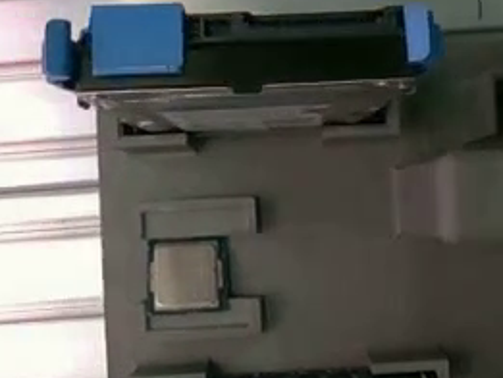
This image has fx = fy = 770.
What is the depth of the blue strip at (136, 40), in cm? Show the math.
Real size ≈ 2.7 cm
Edge pixels: (89, 40), (184, 40)
Size in pixels = 184 − 89 = 95 px
Distance from the camera = focal length × real size / size in pixels = 770 × 2.7 / 95 = 21.9 cm
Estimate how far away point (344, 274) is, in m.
0.369
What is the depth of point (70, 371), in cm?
37.3
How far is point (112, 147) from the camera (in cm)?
36.9
